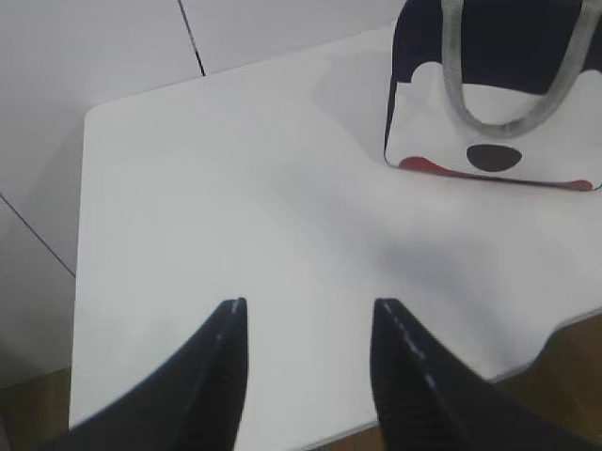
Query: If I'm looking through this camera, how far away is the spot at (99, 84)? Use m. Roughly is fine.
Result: Close to 0.72 meters.
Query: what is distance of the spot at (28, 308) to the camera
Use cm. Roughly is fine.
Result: That's 109 centimeters.
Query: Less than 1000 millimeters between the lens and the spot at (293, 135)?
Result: Yes.
